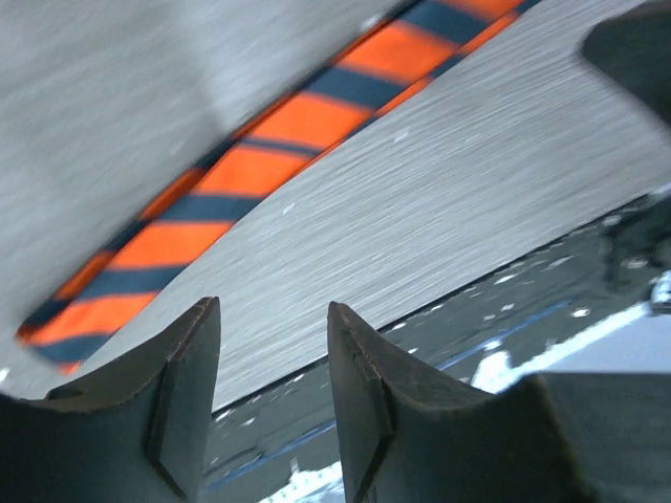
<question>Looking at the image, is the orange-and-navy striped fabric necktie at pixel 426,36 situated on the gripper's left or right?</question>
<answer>From what I can see, right.</answer>
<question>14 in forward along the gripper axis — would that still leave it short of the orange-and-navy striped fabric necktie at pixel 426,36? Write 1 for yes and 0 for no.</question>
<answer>0</answer>
